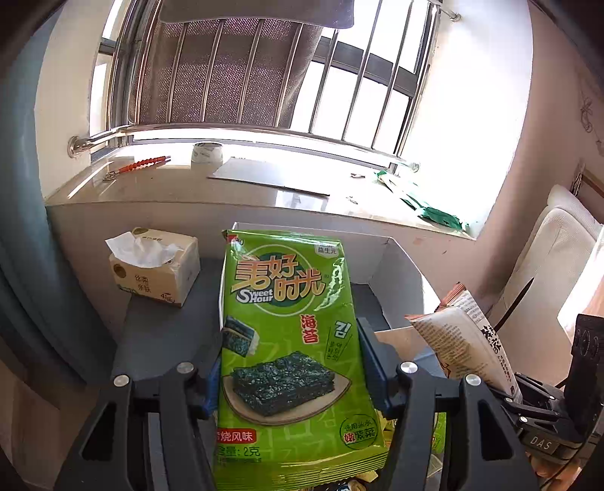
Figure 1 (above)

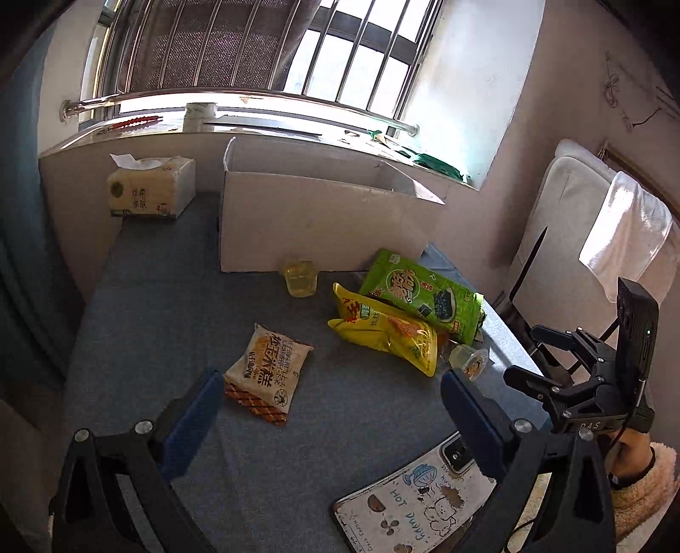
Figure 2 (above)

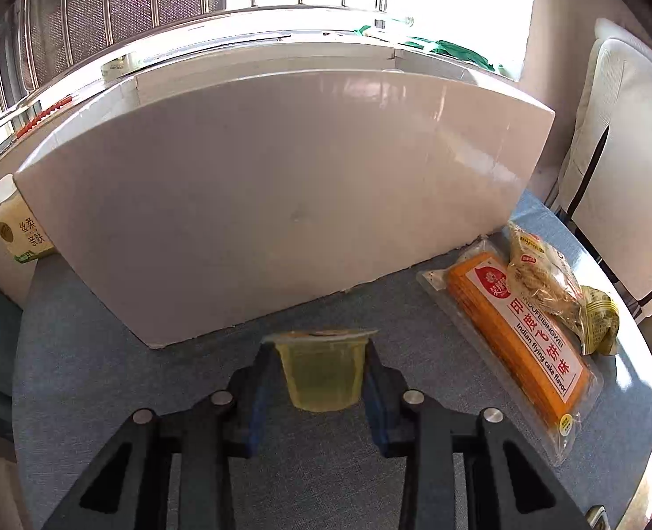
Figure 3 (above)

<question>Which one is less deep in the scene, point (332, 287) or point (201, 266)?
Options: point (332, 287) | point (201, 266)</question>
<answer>point (201, 266)</answer>
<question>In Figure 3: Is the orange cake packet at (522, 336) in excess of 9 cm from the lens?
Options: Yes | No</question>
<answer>Yes</answer>
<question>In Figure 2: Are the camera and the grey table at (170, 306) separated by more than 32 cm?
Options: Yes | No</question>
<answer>No</answer>
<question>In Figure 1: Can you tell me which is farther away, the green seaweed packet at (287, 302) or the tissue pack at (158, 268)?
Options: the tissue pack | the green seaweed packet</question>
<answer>the tissue pack</answer>
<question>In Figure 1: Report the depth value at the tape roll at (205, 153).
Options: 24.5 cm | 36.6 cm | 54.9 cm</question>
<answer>54.9 cm</answer>
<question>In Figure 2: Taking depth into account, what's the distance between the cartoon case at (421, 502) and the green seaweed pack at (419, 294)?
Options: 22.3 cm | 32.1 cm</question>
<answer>22.3 cm</answer>
